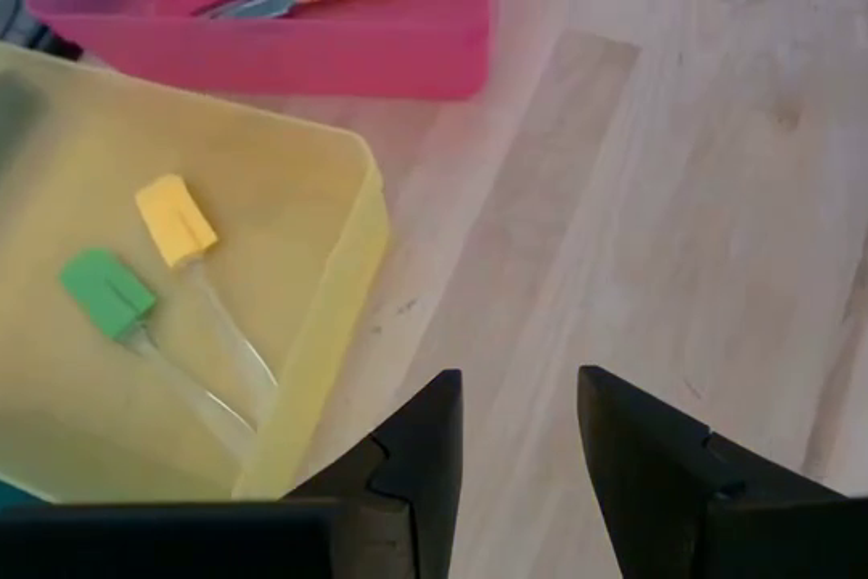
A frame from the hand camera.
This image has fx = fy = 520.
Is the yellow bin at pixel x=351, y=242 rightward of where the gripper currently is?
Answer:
No
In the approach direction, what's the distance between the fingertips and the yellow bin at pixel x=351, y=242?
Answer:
Roughly 0.144 metres
